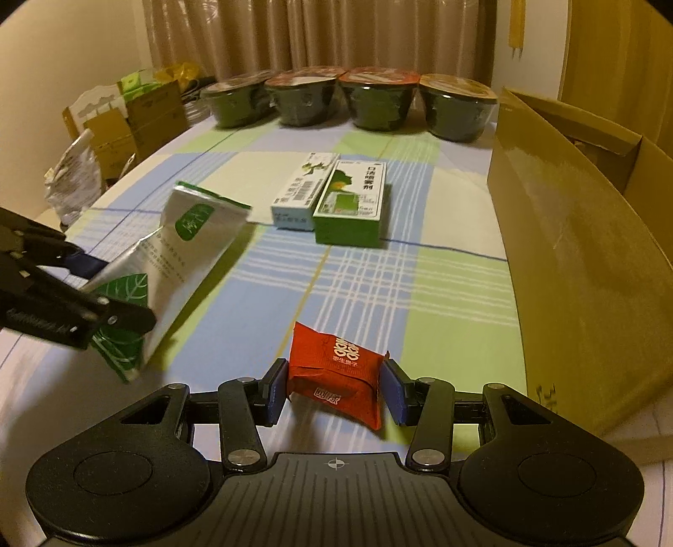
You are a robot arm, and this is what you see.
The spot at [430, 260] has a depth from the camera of 10.0 in.
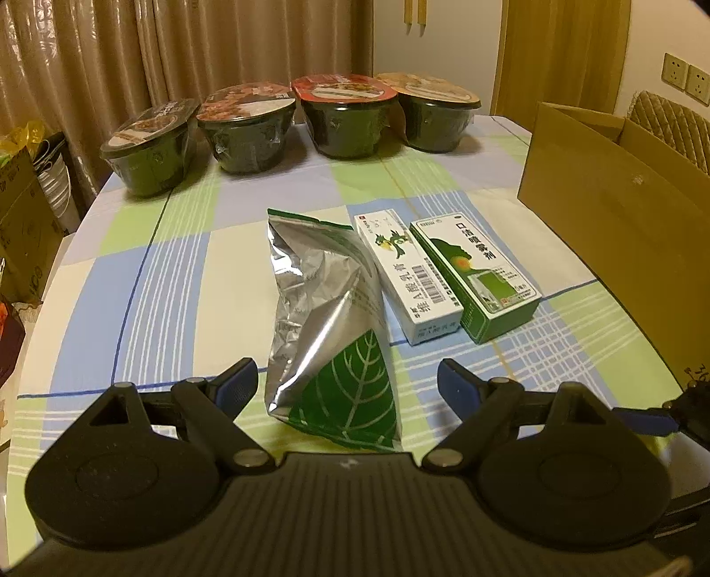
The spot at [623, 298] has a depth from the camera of 9.3 in.
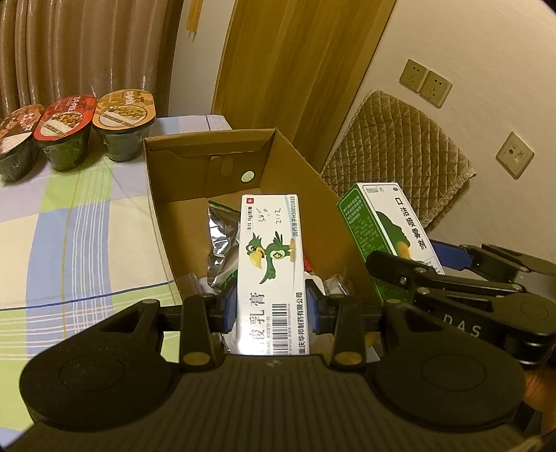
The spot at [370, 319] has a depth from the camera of 3.6 in.
